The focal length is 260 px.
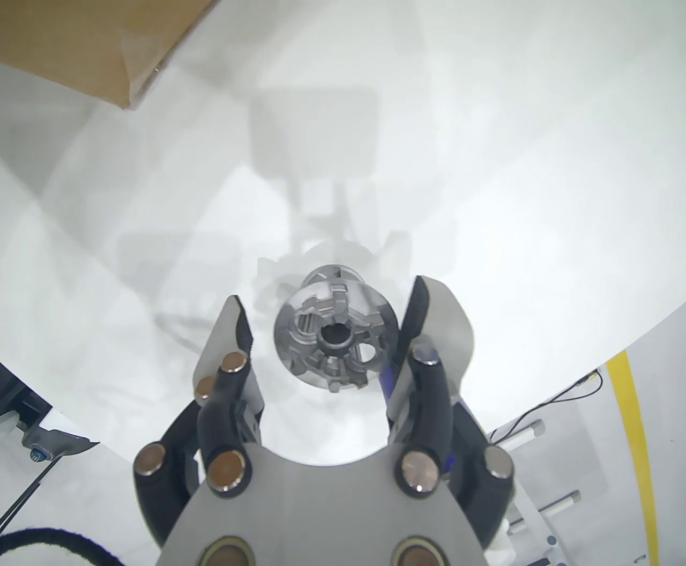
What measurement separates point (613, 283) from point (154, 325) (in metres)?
0.33

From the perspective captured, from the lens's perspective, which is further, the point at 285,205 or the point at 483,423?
the point at 483,423

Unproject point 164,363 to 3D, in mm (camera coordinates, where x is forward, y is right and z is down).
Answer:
(189, -124, 59)

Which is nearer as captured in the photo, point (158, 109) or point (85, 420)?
point (158, 109)

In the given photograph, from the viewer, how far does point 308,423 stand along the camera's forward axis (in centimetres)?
20.8

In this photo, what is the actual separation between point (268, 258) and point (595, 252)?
217 millimetres

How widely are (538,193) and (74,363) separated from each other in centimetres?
34.3

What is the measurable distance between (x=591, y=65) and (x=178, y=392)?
344 millimetres

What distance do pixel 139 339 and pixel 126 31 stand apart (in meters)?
0.18

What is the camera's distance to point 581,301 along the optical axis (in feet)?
0.57

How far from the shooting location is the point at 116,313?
176 mm

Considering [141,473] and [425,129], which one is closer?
[141,473]

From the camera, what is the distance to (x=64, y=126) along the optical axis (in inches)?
5.30

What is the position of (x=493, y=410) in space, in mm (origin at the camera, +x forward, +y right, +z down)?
(206, 131, 104)

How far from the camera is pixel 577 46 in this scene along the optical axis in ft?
0.39

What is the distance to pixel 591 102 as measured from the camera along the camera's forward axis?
0.13 meters

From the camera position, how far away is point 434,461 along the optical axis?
5.8cm

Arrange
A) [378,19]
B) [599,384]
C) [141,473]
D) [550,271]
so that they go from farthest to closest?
1. [599,384]
2. [550,271]
3. [378,19]
4. [141,473]

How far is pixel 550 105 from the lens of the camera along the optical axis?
13.1 cm

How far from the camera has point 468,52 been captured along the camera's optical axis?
4.87 inches

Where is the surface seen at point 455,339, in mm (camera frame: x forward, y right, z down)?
(93, 44, 20)

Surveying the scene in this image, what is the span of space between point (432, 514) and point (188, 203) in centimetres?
17.4

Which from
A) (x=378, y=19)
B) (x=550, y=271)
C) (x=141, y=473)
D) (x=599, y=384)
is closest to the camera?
(x=141, y=473)
